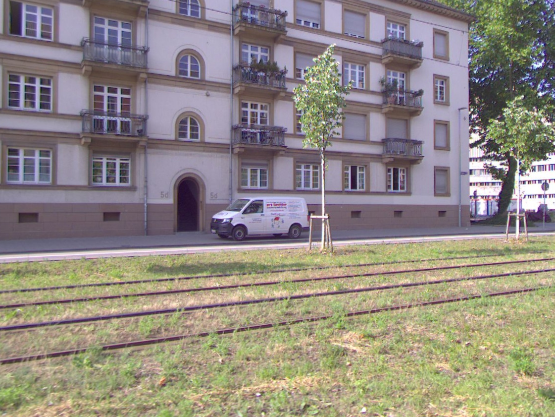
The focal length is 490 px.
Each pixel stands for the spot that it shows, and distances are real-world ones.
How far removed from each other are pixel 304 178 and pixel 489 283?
67.5ft

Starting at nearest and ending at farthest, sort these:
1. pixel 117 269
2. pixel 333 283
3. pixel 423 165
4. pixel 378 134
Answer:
pixel 333 283 → pixel 117 269 → pixel 378 134 → pixel 423 165

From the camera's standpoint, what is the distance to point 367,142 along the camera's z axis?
31.7 metres

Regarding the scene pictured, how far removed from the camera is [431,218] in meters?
34.6

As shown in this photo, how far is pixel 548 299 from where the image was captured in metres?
7.71

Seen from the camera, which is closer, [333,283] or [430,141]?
[333,283]

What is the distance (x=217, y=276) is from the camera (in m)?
10.4

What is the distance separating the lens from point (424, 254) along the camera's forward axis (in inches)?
583

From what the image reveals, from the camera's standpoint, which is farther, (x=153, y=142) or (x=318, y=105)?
(x=153, y=142)

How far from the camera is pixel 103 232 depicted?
76.1ft

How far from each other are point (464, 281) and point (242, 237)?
1329 centimetres

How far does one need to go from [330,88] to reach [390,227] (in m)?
16.5

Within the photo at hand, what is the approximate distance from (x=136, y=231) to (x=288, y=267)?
47.2 ft

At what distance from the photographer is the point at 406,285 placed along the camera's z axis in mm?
9251

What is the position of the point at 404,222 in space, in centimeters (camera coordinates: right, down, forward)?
(861, 88, 3325)

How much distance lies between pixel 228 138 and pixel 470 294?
1996 cm

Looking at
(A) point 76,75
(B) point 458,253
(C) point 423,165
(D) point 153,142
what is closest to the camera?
(B) point 458,253

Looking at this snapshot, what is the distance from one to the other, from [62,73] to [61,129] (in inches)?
98.5

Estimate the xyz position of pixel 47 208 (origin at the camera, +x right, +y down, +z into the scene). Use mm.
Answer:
(-10442, -33, 21982)

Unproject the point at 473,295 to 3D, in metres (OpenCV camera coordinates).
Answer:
(3.12, 1.33, 7.85)

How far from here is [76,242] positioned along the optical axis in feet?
62.0

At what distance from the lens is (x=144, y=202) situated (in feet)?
79.5

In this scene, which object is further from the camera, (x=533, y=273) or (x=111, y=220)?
(x=111, y=220)
